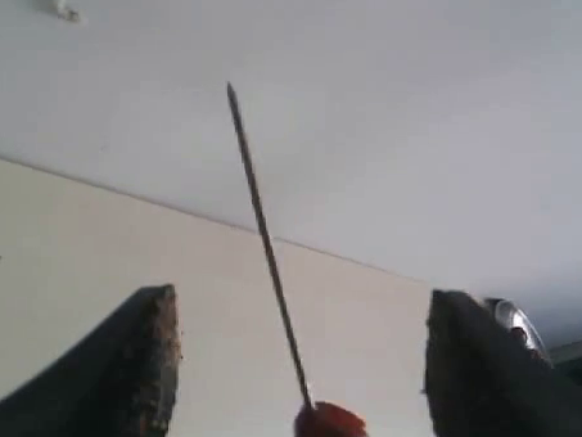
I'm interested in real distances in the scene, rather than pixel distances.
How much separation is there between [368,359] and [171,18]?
1.339 ft

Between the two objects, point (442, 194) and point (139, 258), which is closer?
point (139, 258)

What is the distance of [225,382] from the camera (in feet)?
1.487

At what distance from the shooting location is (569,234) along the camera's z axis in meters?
0.721

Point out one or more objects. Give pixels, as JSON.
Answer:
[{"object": "rod", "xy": [267, 247]}]

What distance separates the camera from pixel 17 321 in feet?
1.144

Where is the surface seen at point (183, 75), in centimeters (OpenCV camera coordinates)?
(-5.9, -7.8, 33.9)

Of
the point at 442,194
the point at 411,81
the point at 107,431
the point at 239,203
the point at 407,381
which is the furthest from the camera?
the point at 407,381

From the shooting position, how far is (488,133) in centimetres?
46.2

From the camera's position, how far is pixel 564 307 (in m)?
1.080

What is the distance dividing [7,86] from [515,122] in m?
0.335

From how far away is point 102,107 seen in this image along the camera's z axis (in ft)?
1.160

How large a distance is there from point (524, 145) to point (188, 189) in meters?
0.263

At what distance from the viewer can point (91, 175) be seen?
1.369 ft

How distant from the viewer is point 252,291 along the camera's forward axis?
516 mm

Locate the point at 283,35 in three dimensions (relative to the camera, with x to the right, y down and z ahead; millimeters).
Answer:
(-4, -95, 322)

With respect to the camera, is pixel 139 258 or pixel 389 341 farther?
pixel 389 341

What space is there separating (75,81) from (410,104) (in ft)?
0.677
